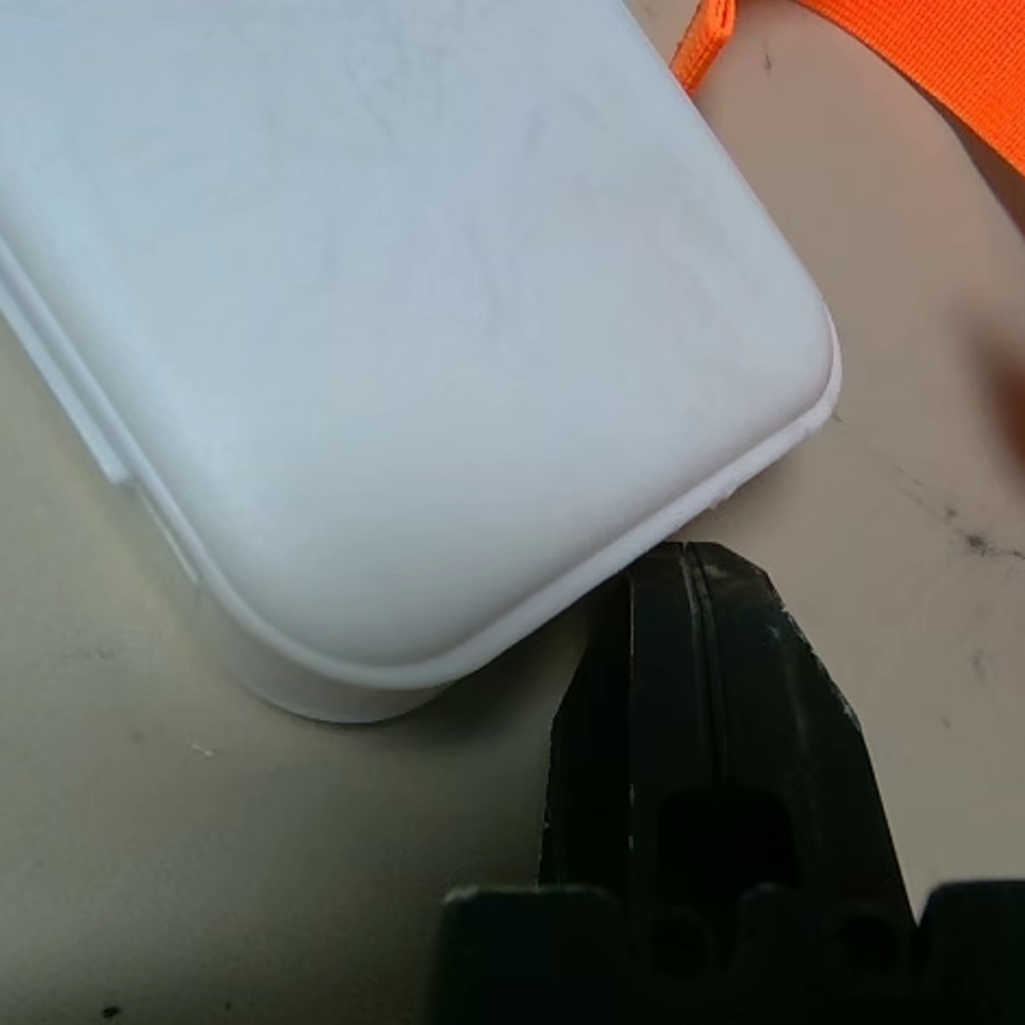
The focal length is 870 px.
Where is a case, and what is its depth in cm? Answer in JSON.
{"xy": [364, 286], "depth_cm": 9.3}
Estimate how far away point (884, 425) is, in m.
0.17
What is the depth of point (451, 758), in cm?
11.2
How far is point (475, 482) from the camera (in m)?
0.09
